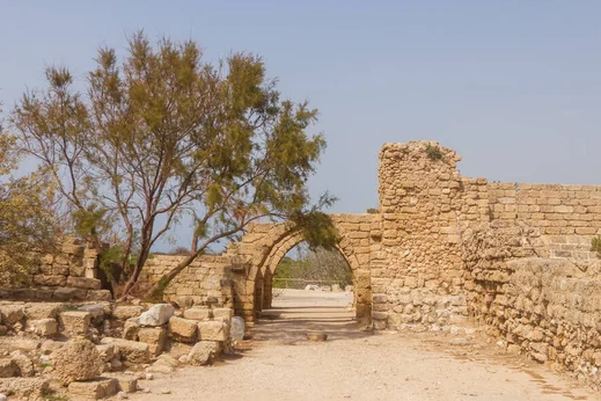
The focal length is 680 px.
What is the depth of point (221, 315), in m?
12.094
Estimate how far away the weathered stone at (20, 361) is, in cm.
729.7
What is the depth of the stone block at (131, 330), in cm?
1023.4
